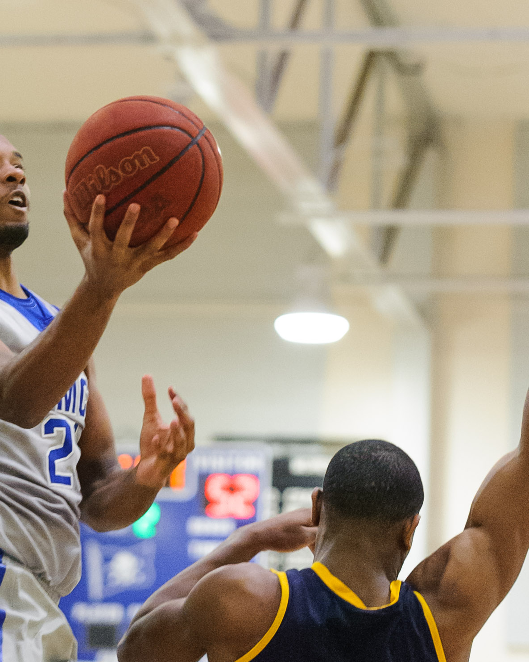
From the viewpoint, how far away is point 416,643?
9.41 feet

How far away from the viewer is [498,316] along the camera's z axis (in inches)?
524

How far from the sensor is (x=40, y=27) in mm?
12438

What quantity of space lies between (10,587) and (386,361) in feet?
34.0

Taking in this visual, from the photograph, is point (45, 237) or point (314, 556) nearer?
point (314, 556)

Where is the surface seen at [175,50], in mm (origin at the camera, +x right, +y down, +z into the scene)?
(-457, -1434, 8008)

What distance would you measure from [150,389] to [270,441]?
9.74 meters

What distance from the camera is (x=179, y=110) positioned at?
3.37 m

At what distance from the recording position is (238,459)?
41.8 feet

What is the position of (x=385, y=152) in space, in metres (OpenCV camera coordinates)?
(1.02, -1.50, 13.26)

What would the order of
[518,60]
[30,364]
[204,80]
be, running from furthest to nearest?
[518,60]
[204,80]
[30,364]

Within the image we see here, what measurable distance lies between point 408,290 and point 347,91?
1.75m

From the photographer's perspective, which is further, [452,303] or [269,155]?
[452,303]

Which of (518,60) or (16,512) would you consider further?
(518,60)

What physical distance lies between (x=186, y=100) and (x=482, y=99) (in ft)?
16.3

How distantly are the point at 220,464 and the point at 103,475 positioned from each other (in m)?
9.17

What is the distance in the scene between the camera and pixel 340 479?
9.56 ft

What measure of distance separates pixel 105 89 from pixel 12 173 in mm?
10414

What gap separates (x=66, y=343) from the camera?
2.75 m

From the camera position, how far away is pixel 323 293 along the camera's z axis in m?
11.0

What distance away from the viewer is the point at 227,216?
13.6 m

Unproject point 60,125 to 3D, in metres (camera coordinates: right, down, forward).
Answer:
(-1.84, -1.85, 14.01)

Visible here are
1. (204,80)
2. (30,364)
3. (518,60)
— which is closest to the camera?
(30,364)
